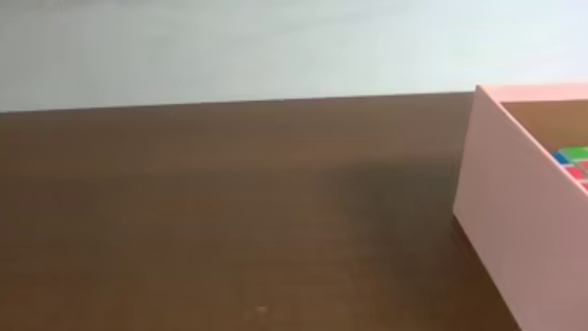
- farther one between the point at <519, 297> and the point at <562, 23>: The point at <562, 23>
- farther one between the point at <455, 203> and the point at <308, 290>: The point at <455, 203>
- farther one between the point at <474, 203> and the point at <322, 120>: The point at <322, 120>
